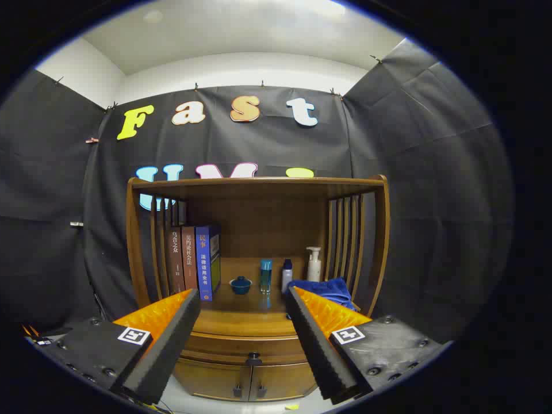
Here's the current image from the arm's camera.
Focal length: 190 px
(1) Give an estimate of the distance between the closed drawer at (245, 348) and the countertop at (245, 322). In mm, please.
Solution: About 88 mm
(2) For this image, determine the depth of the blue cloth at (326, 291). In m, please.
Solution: About 0.439 m
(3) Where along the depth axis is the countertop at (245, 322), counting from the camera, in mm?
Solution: About 376 mm
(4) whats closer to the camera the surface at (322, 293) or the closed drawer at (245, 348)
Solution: The closed drawer at (245, 348)
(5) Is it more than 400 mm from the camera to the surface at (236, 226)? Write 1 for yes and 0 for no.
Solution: 1
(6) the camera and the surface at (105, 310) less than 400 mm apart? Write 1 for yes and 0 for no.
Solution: 0
